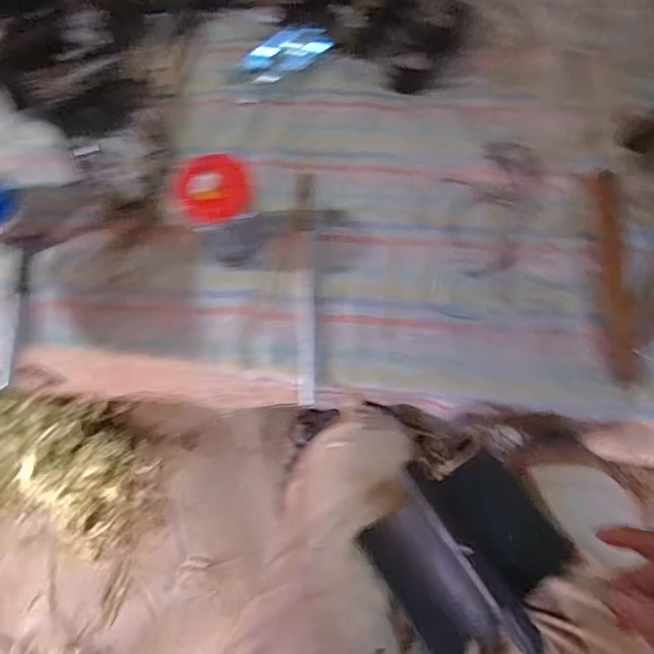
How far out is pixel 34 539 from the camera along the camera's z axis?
887 mm

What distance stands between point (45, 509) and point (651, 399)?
36.63 inches

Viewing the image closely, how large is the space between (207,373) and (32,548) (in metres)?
0.698

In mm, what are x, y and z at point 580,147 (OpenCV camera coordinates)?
(256, -183, 504)

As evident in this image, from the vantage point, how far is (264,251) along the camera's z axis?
47.7 centimetres

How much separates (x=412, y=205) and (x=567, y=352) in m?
0.195

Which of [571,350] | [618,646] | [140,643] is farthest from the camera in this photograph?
[140,643]

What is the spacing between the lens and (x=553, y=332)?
446 mm

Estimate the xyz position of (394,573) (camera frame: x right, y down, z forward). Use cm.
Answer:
(5.1, 19.1, 40.8)

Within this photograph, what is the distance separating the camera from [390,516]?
0.410 metres

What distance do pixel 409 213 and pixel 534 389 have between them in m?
0.199

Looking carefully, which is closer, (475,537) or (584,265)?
(475,537)

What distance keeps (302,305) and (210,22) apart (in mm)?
393

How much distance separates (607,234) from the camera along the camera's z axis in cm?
46.9

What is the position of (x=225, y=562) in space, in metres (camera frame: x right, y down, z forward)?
(-0.175, 0.397, 0.874)

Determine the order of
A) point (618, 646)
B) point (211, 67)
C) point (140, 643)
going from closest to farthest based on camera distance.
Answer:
point (618, 646), point (211, 67), point (140, 643)

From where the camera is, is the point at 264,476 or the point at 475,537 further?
the point at 264,476

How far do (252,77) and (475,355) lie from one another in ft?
1.307

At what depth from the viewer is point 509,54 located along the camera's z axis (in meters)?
0.555

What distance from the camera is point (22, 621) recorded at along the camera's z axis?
858mm

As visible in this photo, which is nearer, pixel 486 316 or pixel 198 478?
pixel 486 316

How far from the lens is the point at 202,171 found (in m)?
0.406

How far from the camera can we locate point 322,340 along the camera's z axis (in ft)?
1.452
